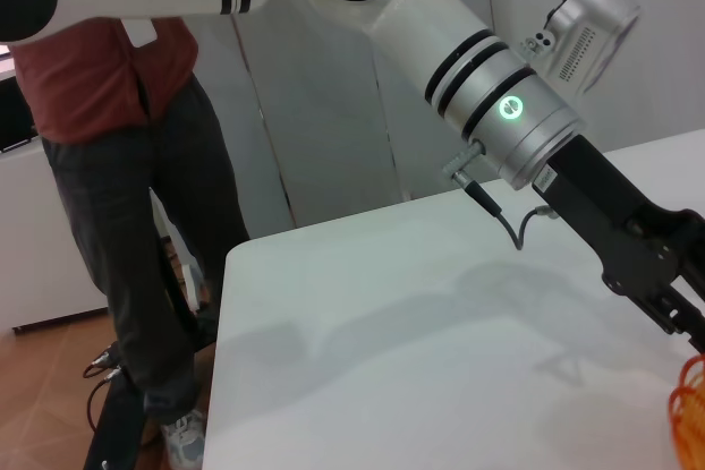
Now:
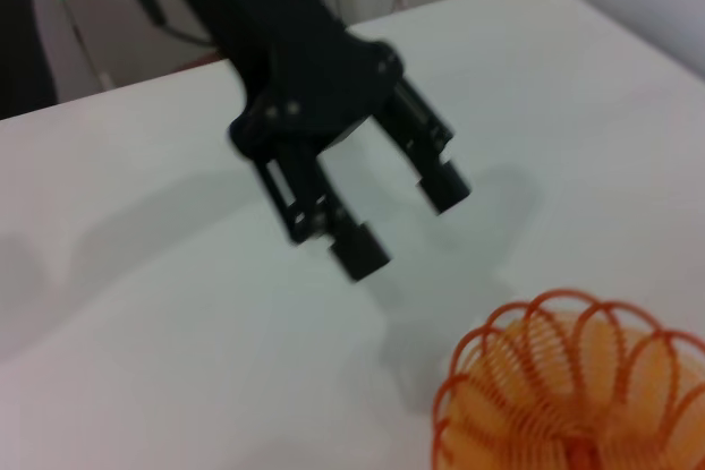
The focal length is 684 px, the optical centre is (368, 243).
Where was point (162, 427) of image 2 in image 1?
[416, 442]
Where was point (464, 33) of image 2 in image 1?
[656, 168]
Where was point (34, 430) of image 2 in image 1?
[316, 437]
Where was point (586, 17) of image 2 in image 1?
out of view
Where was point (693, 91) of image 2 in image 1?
out of view
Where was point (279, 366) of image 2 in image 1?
[510, 406]
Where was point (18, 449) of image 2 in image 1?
[305, 448]
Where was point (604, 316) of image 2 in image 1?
out of view
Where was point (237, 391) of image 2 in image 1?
[476, 421]
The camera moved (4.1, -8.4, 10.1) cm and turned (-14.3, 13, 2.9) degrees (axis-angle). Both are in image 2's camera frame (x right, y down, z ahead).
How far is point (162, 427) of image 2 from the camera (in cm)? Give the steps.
Same point in image 1: (416, 442)
Lens distortion: small
Without the rotation = (416, 442) rotated by (14.3, -13, -2.9) degrees = (266, 268)
Disparity in y = 268 - 427 = -159 px
Pixels from centre = 268 - 243 = 25 px
Depth = (focal length × move down - pixels from centre × move ahead) / disparity = (684 × (-8.4) - 25 × 10.1) / (-159) = (-5745.6 - 252.5) / (-159) = -5998.1 / (-159) = 37.7 cm
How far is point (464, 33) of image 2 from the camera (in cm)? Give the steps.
Same point in image 1: (656, 168)
Lens distortion: small
Without the rotation = (656, 168) rotated by (14.3, -13, -2.9) degrees = (489, -14)
Disparity in y = -14 - 33 = -47 px
Pixels from centre = -14 - 243 = -257 px
Depth = (focal length × move down - pixels from centre × move ahead) / disparity = (684 × (-8.4) - (-257) × 10.1) / (-47) = (-5745.6 - (-2595.7)) / (-47) = -3149.9 / (-47) = 67.0 cm
